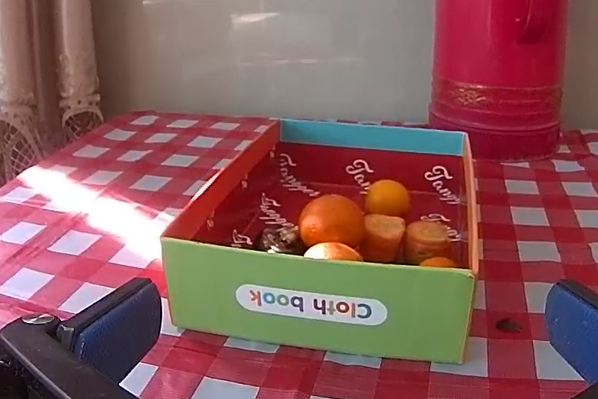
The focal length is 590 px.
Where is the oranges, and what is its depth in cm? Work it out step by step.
Location: (331, 221)
Edges: (298, 219), (365, 223)
Apparent size = sqrt((365 - 298)**2 + (223 - 219)**2) = 67 px
True size ~ 4.2 cm
Distance = focal length * true size / apparent size = 590 * 4.2 / 67 = 37.0 cm
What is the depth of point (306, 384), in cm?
27.5
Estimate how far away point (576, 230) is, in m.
0.444
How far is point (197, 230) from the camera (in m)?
0.347
